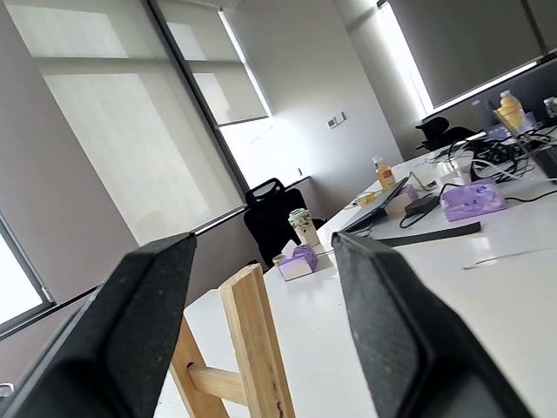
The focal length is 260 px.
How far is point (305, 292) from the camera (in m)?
0.675
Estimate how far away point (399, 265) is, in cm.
6.9
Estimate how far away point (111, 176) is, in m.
1.630
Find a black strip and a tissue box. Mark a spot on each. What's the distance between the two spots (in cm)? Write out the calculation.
Black strip: pixel (471, 228), depth ≈ 58.1 cm
Tissue box: pixel (300, 265), depth ≈ 77.4 cm
Difference in the image plane ≈ 36.9 cm
Depth difference = 77.4 − 58.1 = 19.3 cm
Straight-line distance = √(difference in the image plane² + depth difference²) = √(36.9² + 19.3²) = 41.6 cm
